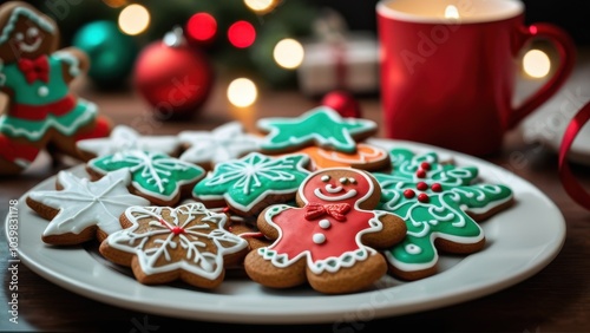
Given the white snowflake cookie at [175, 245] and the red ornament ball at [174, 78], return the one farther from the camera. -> The red ornament ball.
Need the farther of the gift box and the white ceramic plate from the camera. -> The gift box.
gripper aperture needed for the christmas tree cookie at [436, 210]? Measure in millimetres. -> 70mm.
